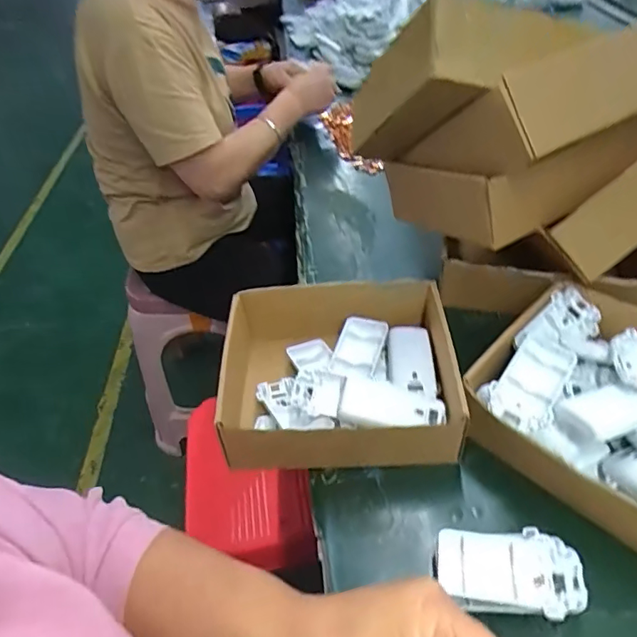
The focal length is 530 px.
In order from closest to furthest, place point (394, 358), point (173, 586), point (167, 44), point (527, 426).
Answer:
point (173, 586), point (527, 426), point (394, 358), point (167, 44)

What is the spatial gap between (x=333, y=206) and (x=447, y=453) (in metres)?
0.45

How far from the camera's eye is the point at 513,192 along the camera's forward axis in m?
0.49

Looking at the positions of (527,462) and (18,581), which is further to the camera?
(527,462)

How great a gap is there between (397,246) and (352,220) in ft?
0.44

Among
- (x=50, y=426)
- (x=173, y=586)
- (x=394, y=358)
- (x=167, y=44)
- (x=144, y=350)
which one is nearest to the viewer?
(x=173, y=586)

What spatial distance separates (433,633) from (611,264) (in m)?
0.40

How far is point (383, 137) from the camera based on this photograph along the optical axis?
1.761ft

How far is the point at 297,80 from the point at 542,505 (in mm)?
762

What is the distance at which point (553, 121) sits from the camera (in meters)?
0.44

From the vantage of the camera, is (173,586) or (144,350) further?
(144,350)

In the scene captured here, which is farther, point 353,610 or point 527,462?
point 527,462

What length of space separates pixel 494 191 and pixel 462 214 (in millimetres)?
52

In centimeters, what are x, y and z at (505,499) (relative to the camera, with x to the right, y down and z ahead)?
(15.7, 15.1, 44.2)

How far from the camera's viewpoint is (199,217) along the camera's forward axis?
0.95 m

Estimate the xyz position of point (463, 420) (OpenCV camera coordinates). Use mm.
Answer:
(115, 81, 420)

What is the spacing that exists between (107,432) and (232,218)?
85.0cm

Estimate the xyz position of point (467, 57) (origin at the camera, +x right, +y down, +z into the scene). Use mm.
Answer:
(111, -196, 395)

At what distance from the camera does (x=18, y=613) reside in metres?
0.21

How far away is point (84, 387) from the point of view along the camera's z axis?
1.57 meters

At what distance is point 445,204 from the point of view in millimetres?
545

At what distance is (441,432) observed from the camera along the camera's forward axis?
426 mm

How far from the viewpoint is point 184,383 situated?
1.67 meters
